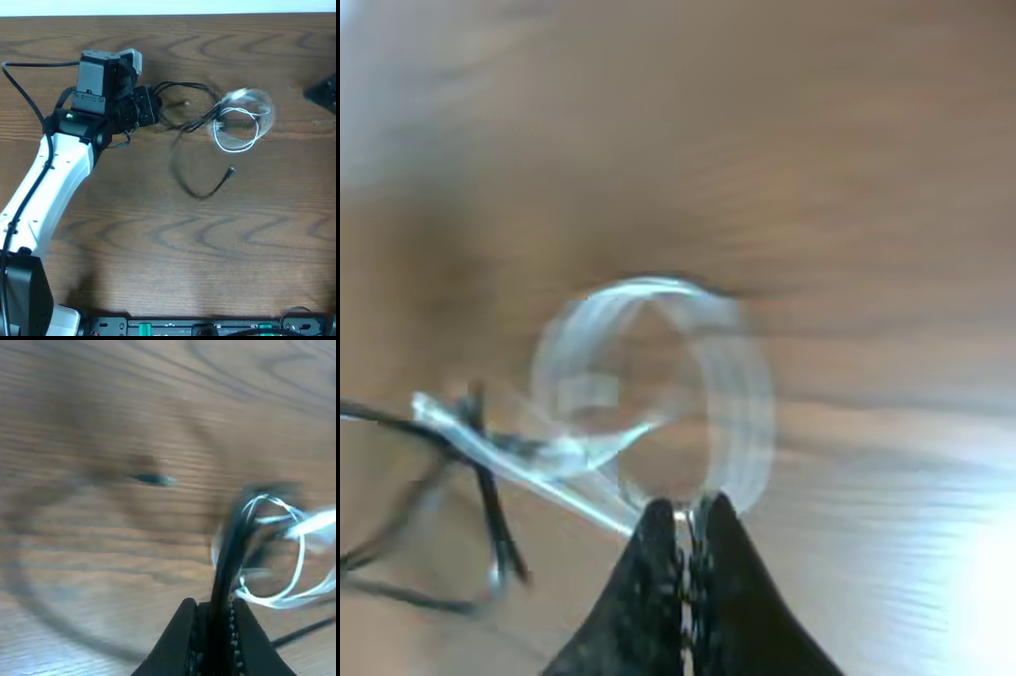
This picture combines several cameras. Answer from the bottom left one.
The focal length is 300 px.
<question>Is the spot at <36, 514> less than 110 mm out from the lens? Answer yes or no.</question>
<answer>no</answer>
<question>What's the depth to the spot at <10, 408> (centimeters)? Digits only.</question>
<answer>25</answer>
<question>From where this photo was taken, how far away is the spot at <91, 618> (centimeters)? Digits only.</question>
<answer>24</answer>
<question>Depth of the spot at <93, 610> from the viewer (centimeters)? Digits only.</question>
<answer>25</answer>
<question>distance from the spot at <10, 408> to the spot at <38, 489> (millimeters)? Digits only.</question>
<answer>65</answer>
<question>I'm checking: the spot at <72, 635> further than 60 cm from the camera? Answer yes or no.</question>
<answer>no</answer>
